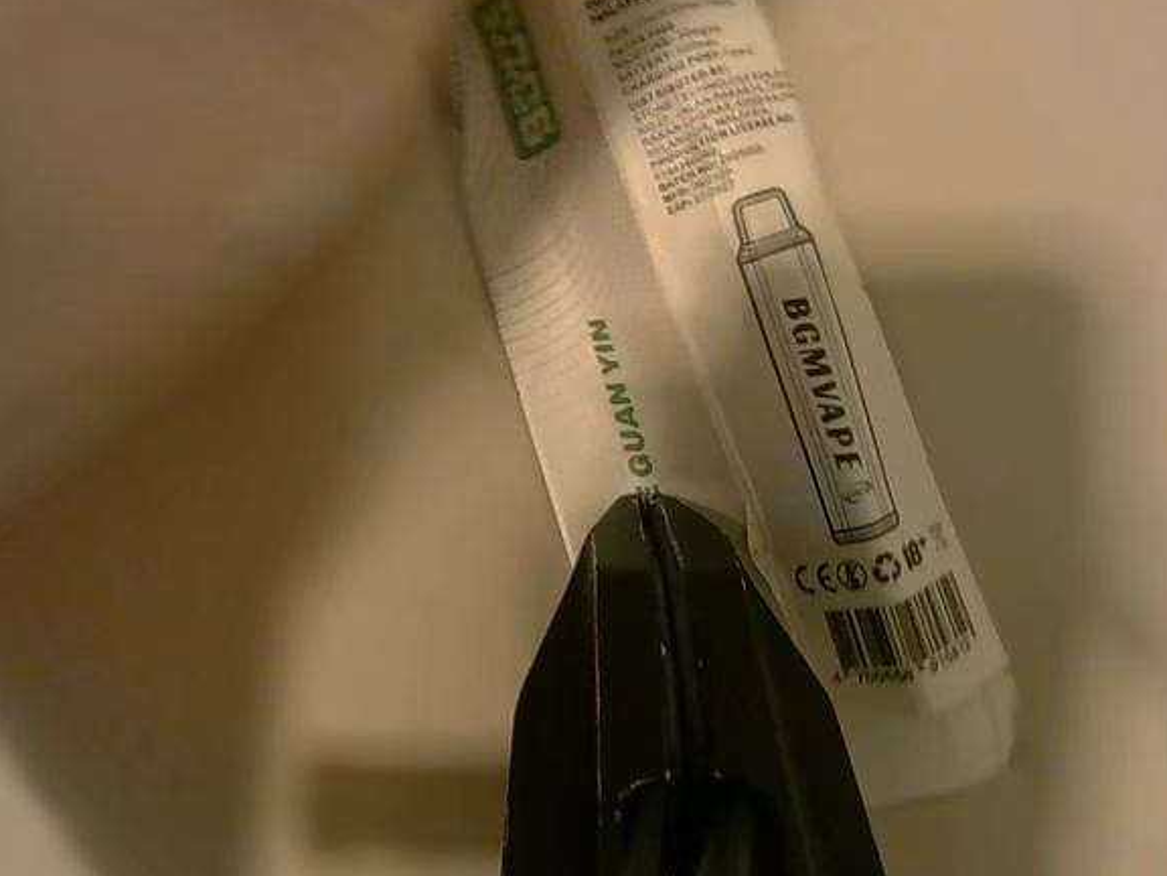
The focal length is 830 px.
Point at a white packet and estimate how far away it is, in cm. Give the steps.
Position in the image: (693, 341)
Edge pixels: (533, 439), (871, 312)
Size in pixels = √((871 − 533)² + (439 − 312)²) = 361 px
True size ≈ 4.6 cm
Distance from the camera = focal length × true size / size in pixels = 830 × 4.6 / 361 = 10.6 cm
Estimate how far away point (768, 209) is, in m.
0.102
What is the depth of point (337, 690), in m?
0.111
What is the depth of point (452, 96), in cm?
11.8
